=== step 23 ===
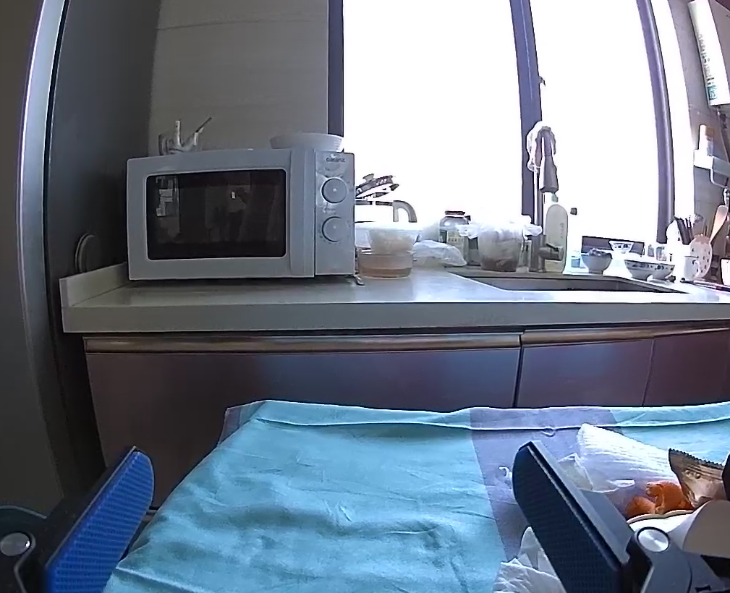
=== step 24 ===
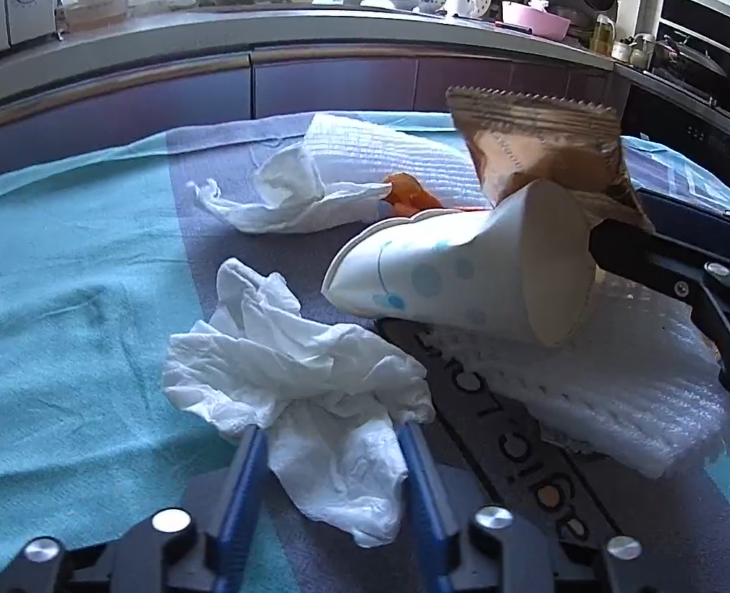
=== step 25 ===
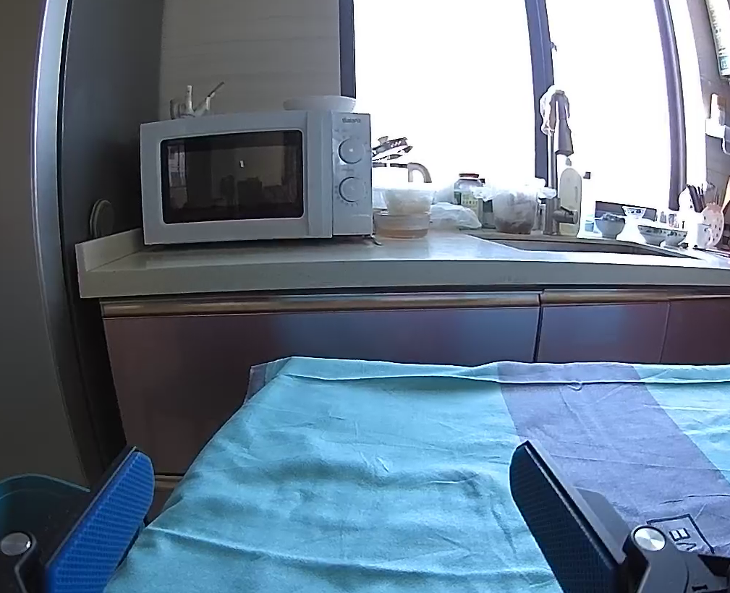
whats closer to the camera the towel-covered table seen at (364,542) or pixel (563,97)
The towel-covered table seen at (364,542)
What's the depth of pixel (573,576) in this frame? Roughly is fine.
About 7 centimeters
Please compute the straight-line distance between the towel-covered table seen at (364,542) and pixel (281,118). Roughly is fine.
About 75 centimeters
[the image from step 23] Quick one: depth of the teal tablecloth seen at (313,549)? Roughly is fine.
About 25 centimeters
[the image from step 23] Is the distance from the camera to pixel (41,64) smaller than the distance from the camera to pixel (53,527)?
No
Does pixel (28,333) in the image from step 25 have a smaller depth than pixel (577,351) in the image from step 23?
Yes
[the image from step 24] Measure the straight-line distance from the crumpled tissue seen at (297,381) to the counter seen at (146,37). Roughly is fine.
About 54 centimeters
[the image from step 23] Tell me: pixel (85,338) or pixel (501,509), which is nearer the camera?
Pixel (501,509)
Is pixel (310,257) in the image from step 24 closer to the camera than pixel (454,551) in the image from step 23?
Yes
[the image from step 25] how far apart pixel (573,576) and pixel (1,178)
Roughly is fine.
About 71 centimeters
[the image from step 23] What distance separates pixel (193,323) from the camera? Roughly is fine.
About 64 centimeters
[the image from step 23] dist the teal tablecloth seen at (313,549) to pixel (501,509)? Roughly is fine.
About 14 centimeters
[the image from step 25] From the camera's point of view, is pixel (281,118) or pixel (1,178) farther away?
Pixel (281,118)
